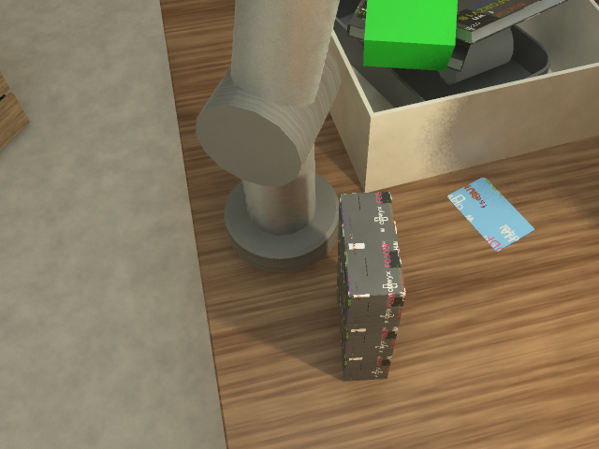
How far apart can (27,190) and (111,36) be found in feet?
2.10

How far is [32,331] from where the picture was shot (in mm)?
1466

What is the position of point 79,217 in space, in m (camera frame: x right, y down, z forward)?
(-0.570, -0.018, 1.644)

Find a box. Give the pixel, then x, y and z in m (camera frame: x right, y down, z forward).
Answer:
(368, 284), at (0.048, 0.042, 0.433)

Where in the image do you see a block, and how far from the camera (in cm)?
(410, 34), 61.3 cm

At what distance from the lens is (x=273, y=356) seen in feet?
1.91

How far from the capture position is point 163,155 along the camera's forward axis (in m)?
1.75

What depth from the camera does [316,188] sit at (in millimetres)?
650

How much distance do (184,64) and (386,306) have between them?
505mm

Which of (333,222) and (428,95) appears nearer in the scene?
(333,222)

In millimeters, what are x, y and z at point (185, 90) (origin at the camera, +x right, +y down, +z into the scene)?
(-142, -169, 789)

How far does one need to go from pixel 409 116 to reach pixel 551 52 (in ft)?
0.97

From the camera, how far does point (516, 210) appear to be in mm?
665

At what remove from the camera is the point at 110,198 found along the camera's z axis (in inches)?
65.96

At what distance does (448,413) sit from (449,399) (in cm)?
1.3

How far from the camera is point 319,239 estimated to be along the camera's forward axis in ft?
2.01

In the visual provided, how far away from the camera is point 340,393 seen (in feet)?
1.84

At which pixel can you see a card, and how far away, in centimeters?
(490, 213), 66.4 centimeters

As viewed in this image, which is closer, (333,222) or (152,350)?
(333,222)
